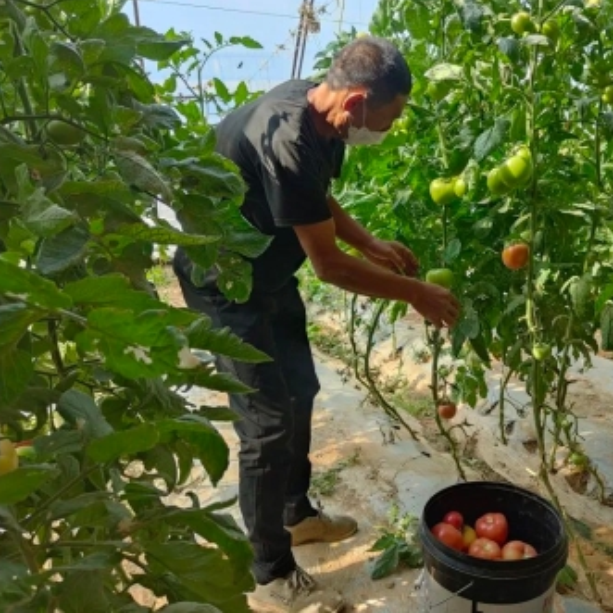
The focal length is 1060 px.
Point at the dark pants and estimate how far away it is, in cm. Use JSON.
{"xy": [267, 413], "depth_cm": 296.8}
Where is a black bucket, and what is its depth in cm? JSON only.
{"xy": [493, 573], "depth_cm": 255.7}
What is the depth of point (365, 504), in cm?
354.5
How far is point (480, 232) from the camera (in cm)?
305.6
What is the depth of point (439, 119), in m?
2.955
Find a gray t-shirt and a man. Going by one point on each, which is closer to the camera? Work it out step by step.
Gray t-shirt: pixel (280, 173), depth: about 271.3 cm
Man: pixel (275, 304), depth: about 304.1 cm
Compare the depths: 271.3 < 304.1
Answer: gray t-shirt
